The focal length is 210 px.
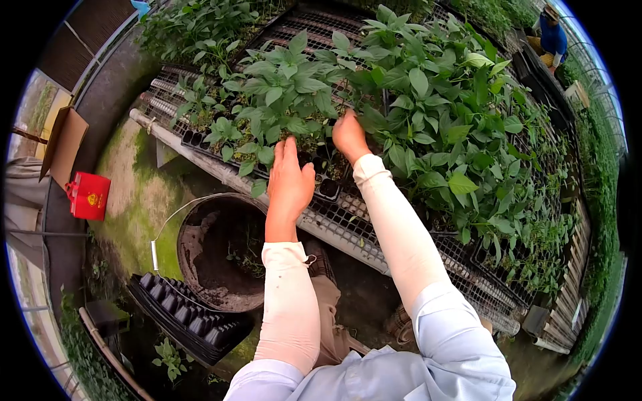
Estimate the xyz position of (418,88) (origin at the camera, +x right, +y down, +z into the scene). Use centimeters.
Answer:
(16.0, -19.1, 27.0)

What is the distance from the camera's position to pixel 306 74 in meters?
0.313

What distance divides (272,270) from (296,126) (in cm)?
24.6

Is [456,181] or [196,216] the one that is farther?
[196,216]

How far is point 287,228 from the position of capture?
11.16 inches

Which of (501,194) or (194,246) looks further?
(194,246)

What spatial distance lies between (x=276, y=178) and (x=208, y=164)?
0.372m

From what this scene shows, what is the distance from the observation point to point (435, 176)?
306mm

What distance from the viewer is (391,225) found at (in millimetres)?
308

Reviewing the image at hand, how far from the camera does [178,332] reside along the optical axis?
28.3cm

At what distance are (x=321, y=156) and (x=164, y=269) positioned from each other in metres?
0.989

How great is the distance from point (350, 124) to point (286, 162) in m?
0.150

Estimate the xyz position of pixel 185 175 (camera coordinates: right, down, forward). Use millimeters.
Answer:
(-667, -146, 851)

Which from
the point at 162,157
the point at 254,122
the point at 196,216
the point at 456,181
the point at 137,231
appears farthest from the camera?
the point at 137,231

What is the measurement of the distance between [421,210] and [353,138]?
27.2 cm

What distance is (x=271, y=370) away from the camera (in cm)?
19.3

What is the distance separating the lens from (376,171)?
1.102 feet

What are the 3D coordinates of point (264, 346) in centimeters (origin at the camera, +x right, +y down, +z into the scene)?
(-8.0, 20.2, 23.5)

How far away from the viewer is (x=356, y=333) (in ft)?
2.505

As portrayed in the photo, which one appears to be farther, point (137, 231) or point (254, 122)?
point (137, 231)

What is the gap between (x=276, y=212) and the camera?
29.2 cm

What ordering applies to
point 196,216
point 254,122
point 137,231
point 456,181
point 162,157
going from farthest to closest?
1. point 137,231
2. point 162,157
3. point 196,216
4. point 254,122
5. point 456,181

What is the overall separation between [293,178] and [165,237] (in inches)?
37.13
